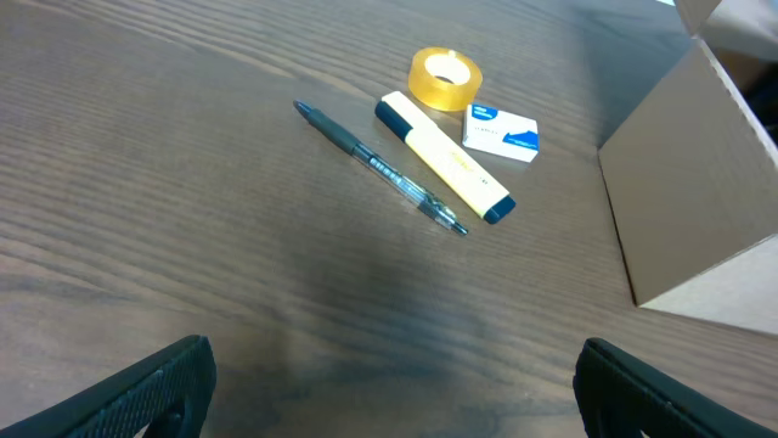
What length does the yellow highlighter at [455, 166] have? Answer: 12 centimetres
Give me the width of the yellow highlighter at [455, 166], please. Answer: 2 centimetres
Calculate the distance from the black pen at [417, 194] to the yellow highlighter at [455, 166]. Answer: 3 centimetres
